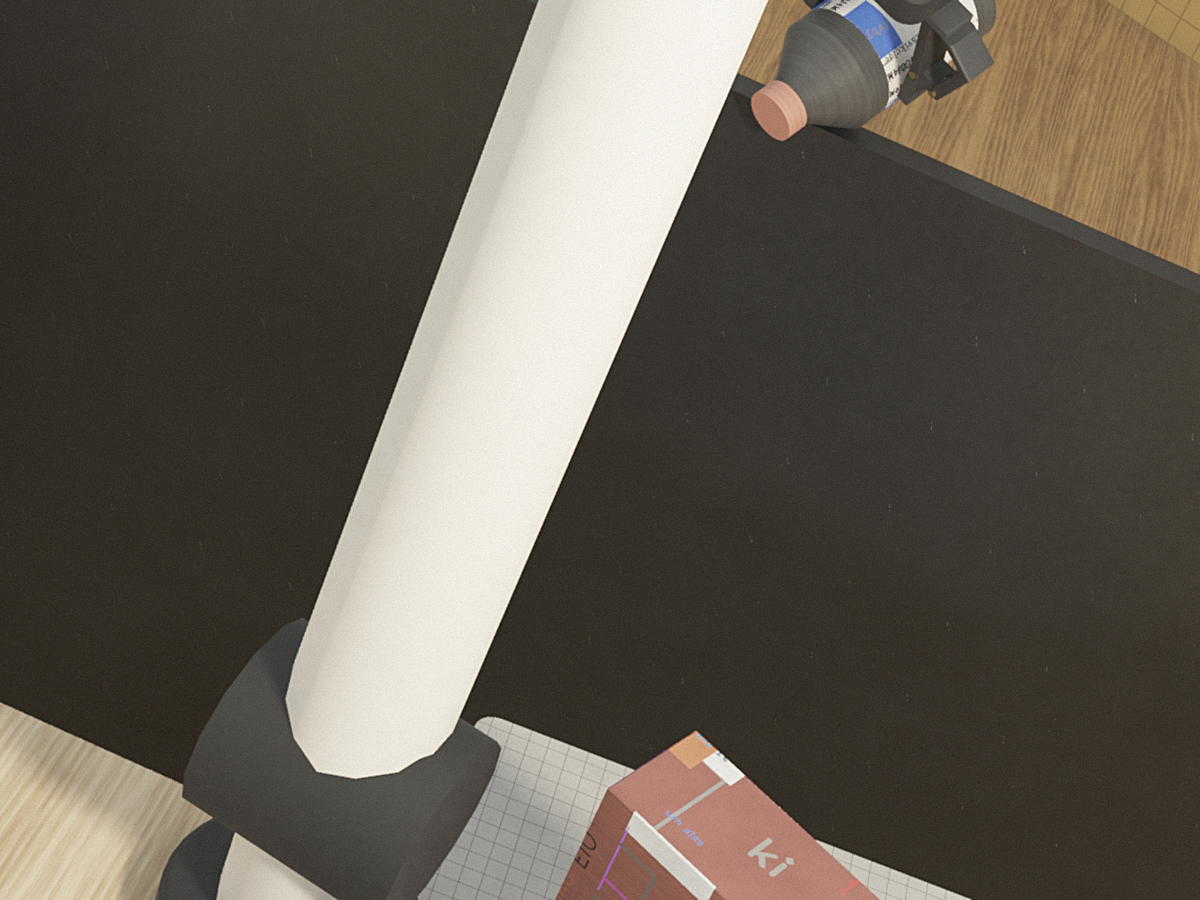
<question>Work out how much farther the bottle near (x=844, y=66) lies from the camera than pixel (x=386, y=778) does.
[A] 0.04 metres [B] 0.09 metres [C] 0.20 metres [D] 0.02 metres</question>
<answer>C</answer>
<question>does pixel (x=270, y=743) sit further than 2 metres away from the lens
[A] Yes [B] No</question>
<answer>B</answer>
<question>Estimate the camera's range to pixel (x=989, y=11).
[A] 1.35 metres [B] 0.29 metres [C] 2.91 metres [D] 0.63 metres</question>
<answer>A</answer>
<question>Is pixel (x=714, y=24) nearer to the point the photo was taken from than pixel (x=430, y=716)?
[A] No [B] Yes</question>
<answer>B</answer>
